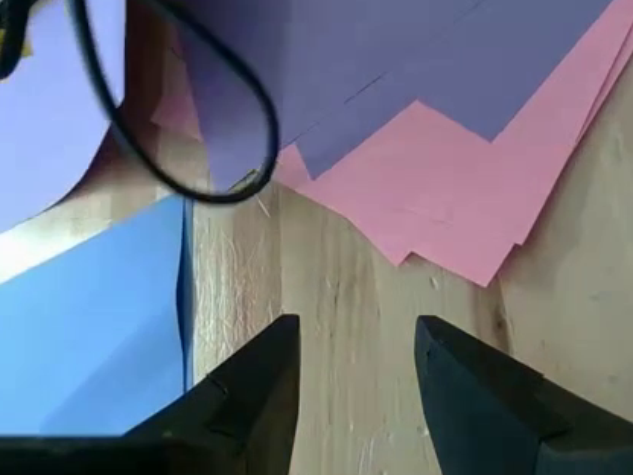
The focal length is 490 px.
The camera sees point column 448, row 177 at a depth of 179 mm.
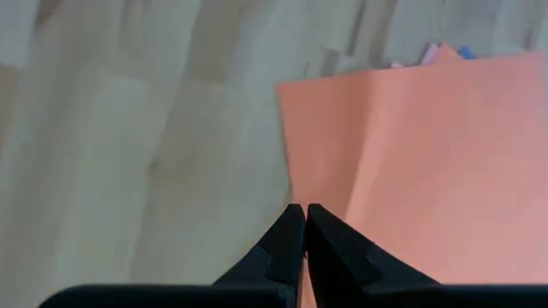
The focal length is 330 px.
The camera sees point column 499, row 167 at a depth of 268 mm.
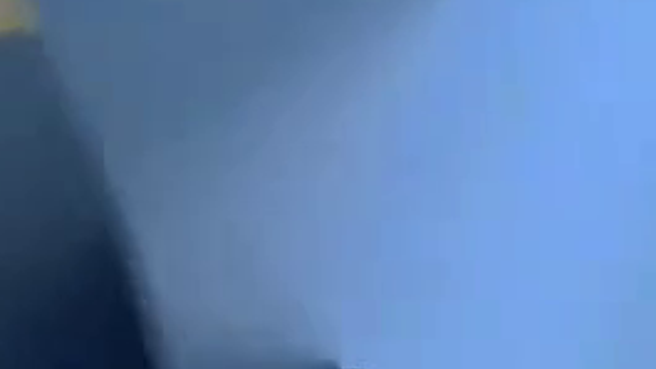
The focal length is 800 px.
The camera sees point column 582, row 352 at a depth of 217 mm.
